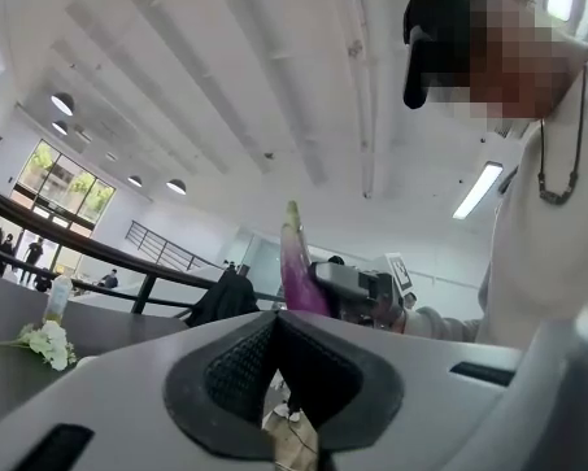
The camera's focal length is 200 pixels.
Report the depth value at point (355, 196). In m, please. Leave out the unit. 4.057
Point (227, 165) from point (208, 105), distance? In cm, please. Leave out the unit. 208.8
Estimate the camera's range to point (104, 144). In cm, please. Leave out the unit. 393.3
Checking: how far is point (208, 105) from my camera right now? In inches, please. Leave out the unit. 120.0
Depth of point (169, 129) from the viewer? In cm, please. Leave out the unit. 378.0
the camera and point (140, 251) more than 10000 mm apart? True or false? false
